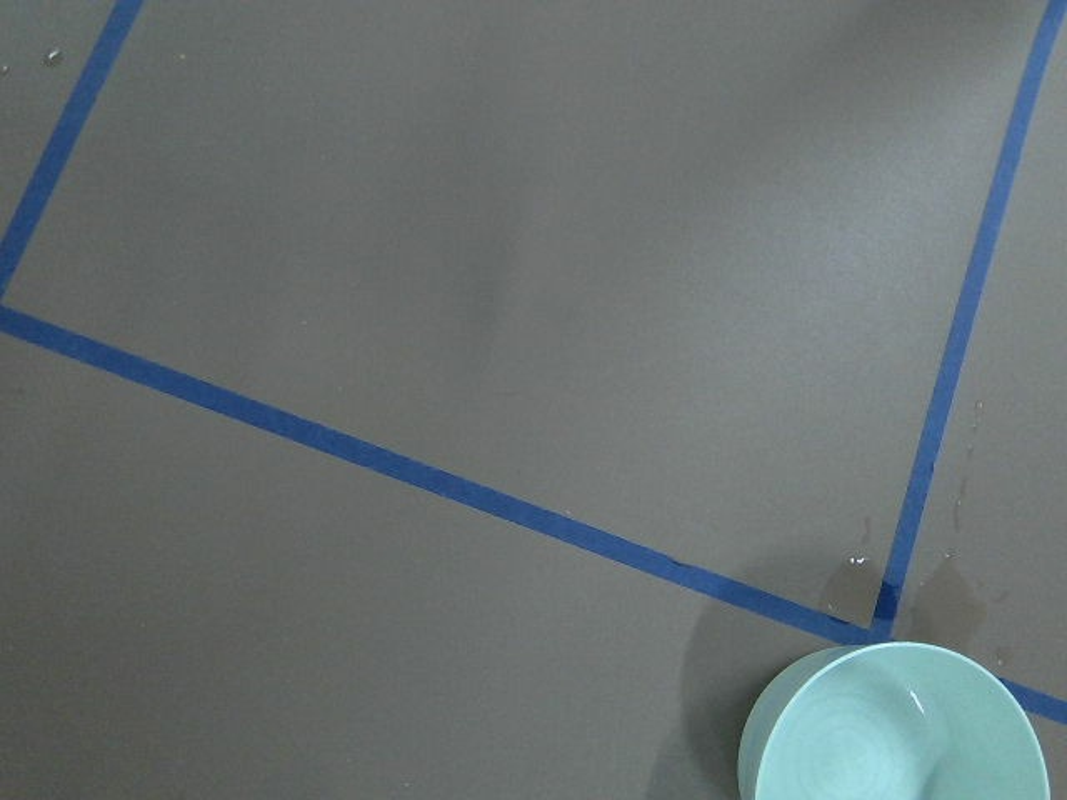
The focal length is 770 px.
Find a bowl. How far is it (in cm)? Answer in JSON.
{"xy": [897, 720], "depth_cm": 33.7}
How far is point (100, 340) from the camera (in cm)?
32.2
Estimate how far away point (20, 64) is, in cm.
33.0
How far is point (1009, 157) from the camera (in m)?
0.377
